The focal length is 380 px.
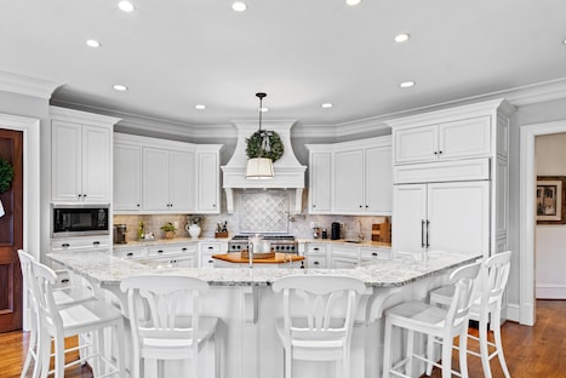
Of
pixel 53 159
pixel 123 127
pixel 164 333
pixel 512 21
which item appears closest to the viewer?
pixel 164 333

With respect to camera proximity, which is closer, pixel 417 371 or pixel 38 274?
pixel 38 274

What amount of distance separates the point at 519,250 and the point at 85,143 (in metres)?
5.43

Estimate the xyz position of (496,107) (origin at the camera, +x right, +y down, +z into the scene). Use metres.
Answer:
(2.33, -0.89, 4.39)

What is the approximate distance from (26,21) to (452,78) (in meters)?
3.97

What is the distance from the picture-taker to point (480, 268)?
2664mm

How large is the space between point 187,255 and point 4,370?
293 cm

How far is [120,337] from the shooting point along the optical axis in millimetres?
2439

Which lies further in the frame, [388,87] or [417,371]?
[388,87]

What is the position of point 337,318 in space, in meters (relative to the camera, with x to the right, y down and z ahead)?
(0.35, 0.83, 2.45)

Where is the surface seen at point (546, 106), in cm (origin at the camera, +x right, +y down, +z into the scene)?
(303, -95, 466)

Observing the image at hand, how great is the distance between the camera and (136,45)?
10.9 feet

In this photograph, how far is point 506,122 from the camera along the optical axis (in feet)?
15.7

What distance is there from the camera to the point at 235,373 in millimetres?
2419

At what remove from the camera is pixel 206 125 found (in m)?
6.43

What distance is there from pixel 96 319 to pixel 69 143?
2857 millimetres

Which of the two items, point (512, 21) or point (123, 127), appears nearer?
point (512, 21)

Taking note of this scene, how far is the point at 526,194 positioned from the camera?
473 centimetres

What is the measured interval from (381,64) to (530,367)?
307cm

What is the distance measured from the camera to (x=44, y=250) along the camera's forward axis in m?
4.16

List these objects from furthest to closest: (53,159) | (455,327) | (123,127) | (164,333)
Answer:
(123,127) > (53,159) > (455,327) > (164,333)

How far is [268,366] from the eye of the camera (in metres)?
2.42

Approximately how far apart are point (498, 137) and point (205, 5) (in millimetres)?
3564
